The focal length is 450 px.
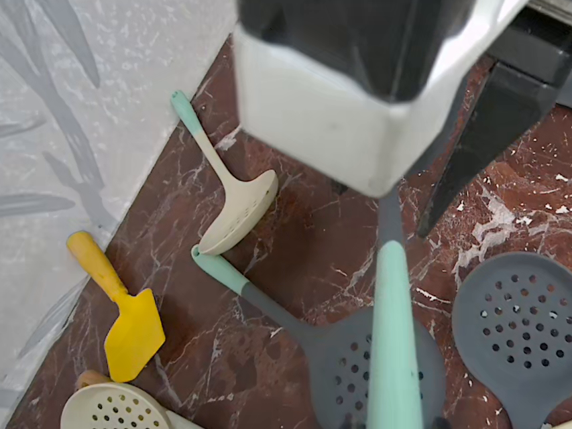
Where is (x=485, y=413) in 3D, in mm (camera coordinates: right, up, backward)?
(146, -138, -313)

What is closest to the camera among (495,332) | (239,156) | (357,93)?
(357,93)

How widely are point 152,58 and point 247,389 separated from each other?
0.426m

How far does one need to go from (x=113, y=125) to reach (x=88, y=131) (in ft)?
0.097

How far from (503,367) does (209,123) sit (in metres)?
0.458

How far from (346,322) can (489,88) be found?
25.4 centimetres

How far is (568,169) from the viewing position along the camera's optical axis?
0.337 metres

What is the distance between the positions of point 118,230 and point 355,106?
1.963 ft

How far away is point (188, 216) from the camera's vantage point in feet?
1.876

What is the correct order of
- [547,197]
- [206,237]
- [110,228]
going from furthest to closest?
[110,228] → [206,237] → [547,197]

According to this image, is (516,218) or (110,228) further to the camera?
(110,228)

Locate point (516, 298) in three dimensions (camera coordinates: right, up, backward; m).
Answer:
(0.164, -0.058, -0.296)

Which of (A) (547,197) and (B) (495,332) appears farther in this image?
(A) (547,197)

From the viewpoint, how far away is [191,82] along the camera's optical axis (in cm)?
70.0

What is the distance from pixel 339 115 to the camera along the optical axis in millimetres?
69

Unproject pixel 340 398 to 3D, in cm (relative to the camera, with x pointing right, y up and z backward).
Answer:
(4.3, -12.5, -33.7)

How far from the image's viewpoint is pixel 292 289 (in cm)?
45.2

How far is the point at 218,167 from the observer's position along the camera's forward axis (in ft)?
1.832

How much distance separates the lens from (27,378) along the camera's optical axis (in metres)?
0.630

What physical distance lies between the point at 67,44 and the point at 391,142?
1.979ft

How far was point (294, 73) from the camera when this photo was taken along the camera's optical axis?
6.9cm

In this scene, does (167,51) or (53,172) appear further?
(167,51)

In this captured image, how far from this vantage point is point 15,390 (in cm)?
62.5
